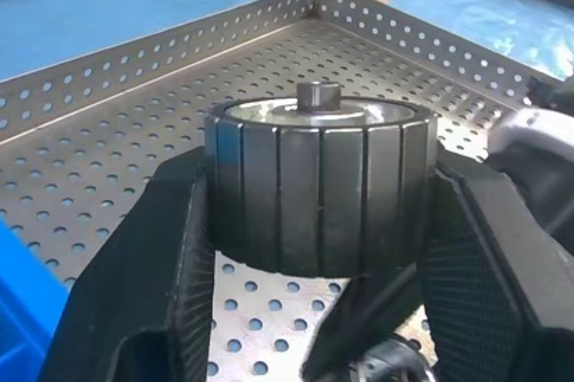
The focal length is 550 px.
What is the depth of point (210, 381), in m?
0.220
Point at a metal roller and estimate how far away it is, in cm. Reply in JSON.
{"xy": [318, 181], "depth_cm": 7.6}
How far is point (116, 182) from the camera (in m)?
0.312
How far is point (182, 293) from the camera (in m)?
0.063
